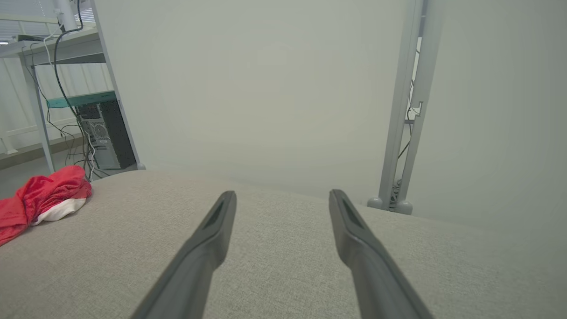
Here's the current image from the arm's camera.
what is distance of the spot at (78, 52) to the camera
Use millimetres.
921 mm
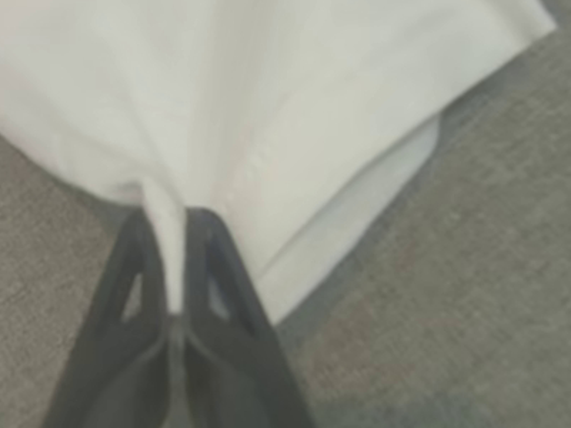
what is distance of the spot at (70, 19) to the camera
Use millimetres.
135 mm
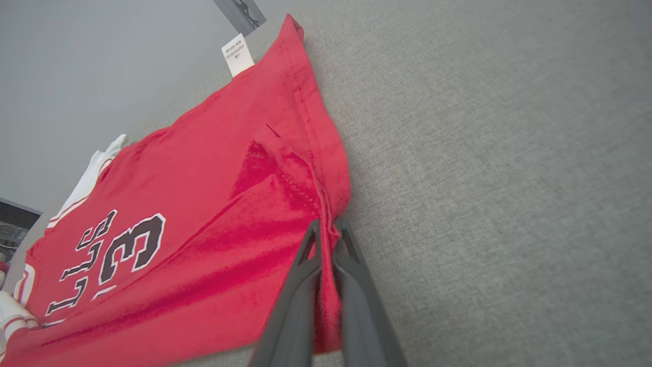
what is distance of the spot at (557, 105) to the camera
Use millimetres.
94 mm
